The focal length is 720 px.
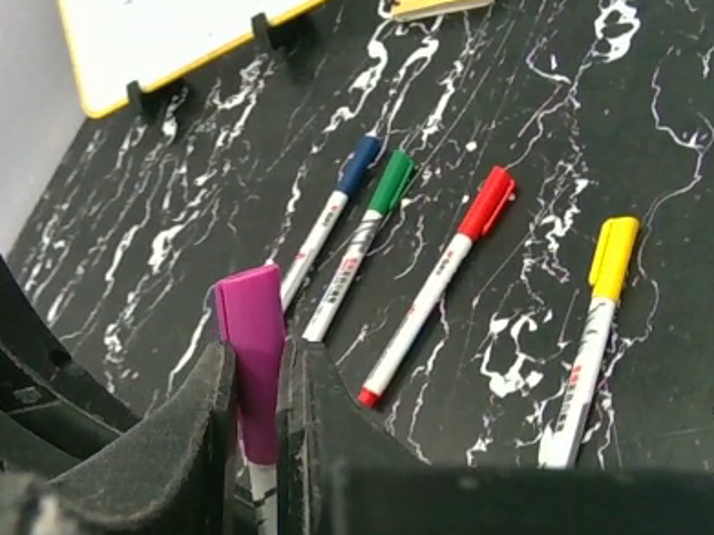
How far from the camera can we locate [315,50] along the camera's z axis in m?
0.557

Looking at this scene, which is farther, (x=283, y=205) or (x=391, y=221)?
(x=283, y=205)

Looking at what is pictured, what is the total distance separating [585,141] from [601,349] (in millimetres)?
119

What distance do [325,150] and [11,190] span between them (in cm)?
42.4

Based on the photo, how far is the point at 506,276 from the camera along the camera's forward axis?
360 millimetres

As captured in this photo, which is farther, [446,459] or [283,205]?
[283,205]

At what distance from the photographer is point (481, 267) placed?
0.371m

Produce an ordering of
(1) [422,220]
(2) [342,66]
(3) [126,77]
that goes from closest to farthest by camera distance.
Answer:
(1) [422,220] → (2) [342,66] → (3) [126,77]

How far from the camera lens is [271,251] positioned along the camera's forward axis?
0.471m

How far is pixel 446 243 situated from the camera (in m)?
0.391

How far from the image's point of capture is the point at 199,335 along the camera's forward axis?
0.471 m

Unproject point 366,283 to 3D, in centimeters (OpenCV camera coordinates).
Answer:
(0.5, 0.9, 40.9)

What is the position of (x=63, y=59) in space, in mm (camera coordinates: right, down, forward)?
(-320, -227, 760)

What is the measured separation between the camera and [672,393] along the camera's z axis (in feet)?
0.952

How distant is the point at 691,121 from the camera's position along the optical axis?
345 mm

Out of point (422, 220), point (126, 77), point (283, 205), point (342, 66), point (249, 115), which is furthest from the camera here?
point (126, 77)

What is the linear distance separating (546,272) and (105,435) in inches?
9.38

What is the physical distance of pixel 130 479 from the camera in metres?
0.075

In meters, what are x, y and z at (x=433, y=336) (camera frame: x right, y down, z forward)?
(0.038, 0.035, 0.366)

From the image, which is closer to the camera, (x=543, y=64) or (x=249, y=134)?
(x=543, y=64)

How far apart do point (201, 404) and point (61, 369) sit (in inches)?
3.61

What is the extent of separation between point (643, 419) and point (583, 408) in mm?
23

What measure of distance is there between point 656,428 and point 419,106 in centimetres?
24.8
